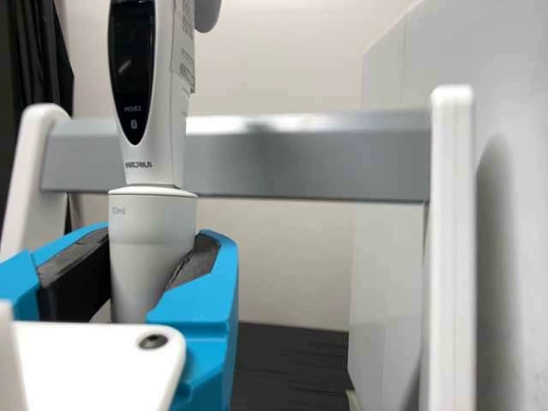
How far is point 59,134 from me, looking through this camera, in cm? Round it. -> ~26 cm.
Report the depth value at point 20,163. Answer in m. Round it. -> ~0.26 m.
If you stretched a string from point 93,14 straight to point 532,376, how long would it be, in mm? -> ~1207 mm.
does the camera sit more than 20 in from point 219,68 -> Yes.
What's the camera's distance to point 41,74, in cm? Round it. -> ~105 cm.
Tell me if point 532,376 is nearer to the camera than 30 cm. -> Yes.
